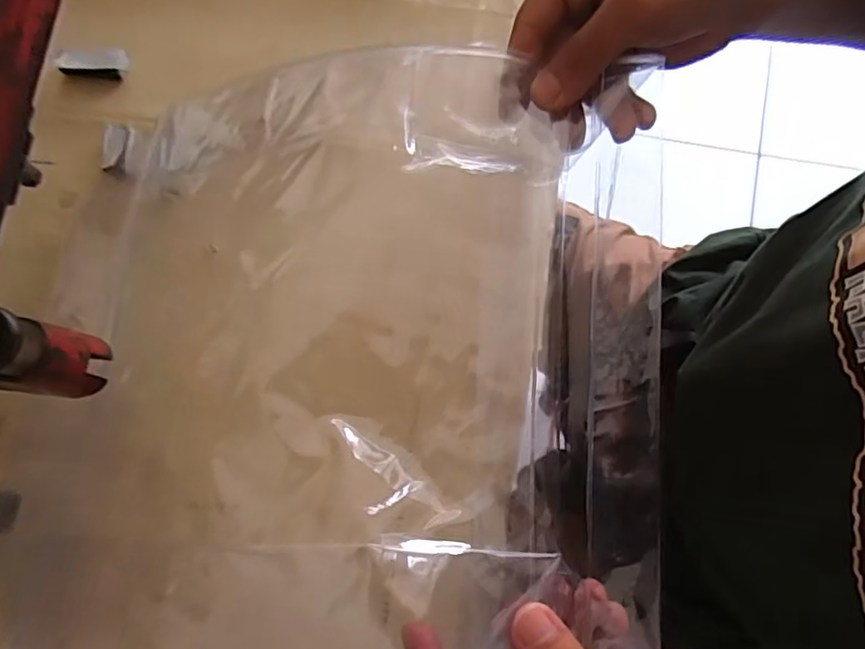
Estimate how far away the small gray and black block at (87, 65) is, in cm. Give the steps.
Edges: (54, 64), (129, 64)
Real size ≈ 4.3 cm
Size in pixels = 129 - 54 = 75 px
Focal length ≈ 600 px
Depth = focal length * real size / size in pixels = 600 * 4.3 / 75 = 34.4 cm
